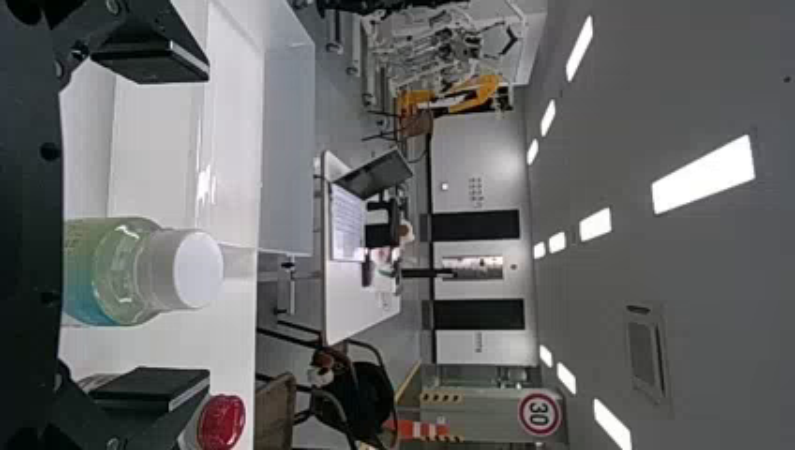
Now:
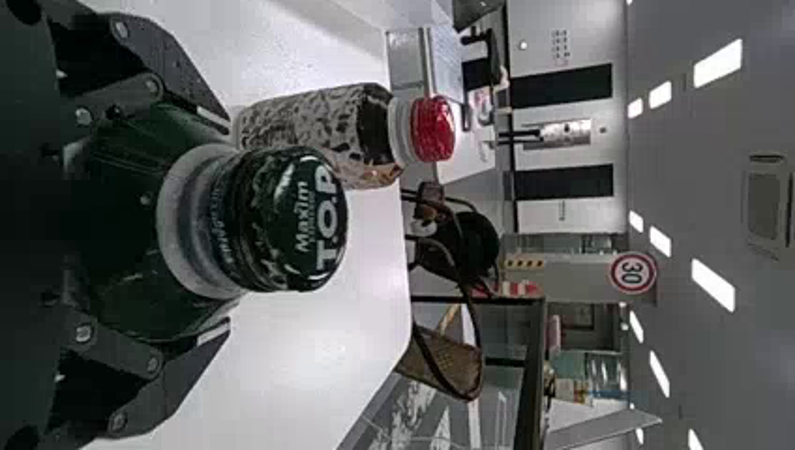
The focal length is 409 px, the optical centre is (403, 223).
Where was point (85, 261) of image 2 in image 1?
out of view
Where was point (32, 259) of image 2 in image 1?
out of view
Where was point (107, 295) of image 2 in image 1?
out of view
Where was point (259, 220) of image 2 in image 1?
out of view
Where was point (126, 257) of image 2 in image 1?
out of view
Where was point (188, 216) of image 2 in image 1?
out of view
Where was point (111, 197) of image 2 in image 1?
out of view
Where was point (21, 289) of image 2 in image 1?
out of view
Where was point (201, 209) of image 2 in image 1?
out of view
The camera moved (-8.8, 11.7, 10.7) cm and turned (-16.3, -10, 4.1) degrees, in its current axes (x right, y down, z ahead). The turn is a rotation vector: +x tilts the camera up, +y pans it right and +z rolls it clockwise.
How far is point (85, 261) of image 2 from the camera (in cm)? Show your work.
Match in image 1: out of view, so can't triangulate
Depth by eye ≈ 10.1 cm
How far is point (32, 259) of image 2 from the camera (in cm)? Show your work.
Match in image 1: out of view, so can't triangulate
Depth by eye ≈ 8.2 cm
